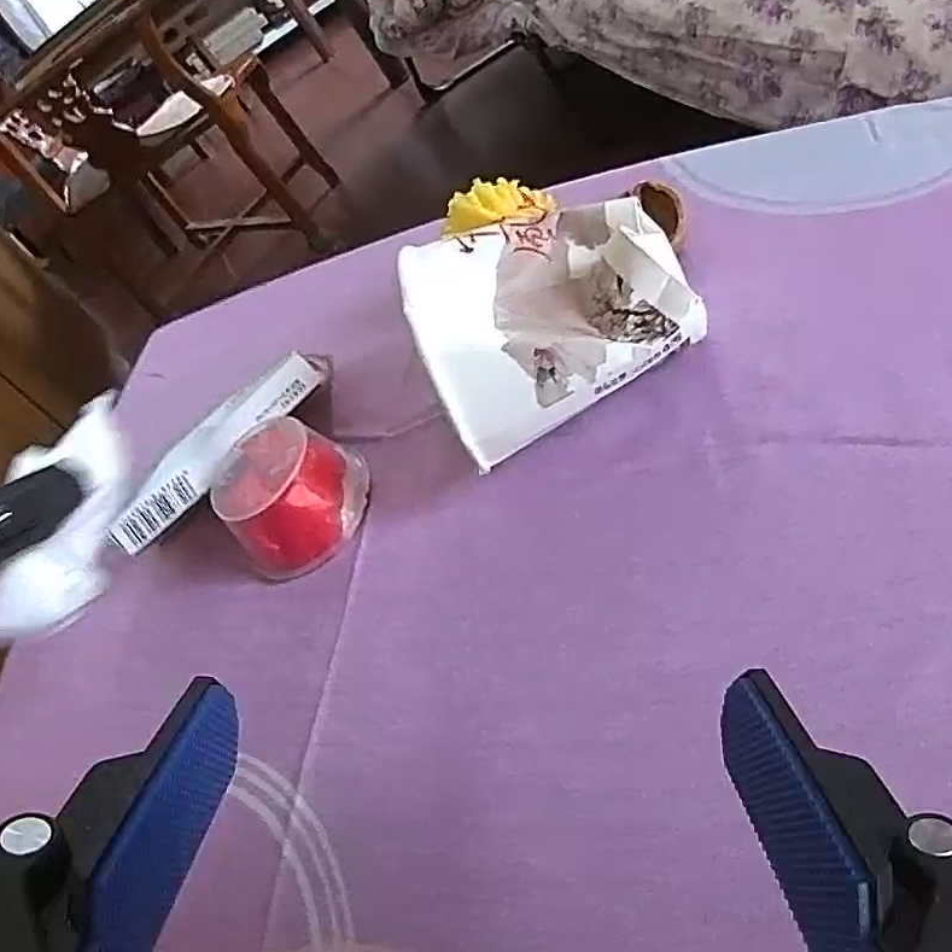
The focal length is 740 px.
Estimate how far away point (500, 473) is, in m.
0.235
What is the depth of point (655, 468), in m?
0.208
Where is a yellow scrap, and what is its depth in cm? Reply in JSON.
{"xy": [492, 203], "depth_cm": 26.4}
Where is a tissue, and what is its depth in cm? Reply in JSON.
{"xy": [46, 580], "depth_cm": 17.6}
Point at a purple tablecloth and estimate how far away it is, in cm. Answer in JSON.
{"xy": [842, 502], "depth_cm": 17.6}
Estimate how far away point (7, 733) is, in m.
0.285
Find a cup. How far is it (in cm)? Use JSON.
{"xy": [293, 502], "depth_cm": 23.8}
